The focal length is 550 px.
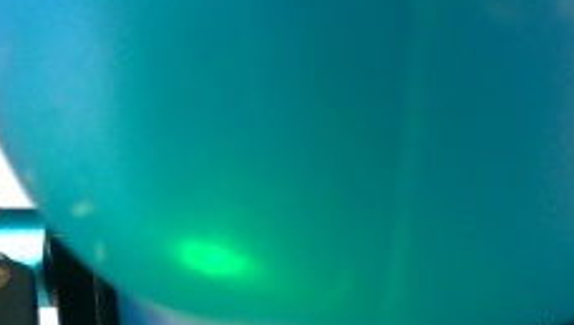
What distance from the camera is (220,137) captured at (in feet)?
0.15

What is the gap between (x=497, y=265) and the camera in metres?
0.06

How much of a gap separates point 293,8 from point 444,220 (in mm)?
23

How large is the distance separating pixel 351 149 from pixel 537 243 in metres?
0.02

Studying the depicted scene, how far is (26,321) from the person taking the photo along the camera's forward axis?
2.31 inches

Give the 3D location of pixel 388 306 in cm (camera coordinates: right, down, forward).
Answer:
(0.9, 1.3, 5.4)

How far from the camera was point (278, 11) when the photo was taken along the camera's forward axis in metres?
0.04

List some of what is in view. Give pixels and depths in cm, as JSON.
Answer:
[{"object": "bottle", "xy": [326, 74], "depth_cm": 4.4}]

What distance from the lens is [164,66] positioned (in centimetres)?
4.4

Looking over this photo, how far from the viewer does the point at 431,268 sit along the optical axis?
0.174ft

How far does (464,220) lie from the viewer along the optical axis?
0.05 meters

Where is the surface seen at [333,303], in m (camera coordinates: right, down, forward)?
(0.004, 0.013, 0.053)

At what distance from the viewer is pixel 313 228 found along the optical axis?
0.05m
